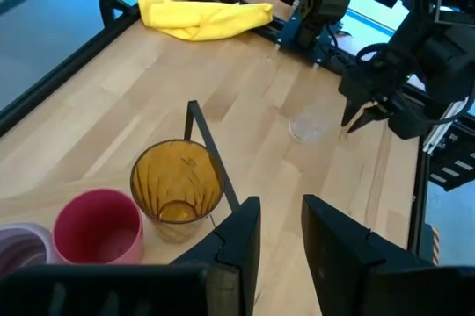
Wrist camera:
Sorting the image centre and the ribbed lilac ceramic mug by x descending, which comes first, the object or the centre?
The centre.

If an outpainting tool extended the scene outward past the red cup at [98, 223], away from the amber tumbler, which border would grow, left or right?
Left.

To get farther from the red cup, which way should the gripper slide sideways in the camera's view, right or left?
Right.

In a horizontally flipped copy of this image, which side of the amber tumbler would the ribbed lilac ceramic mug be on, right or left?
Right.

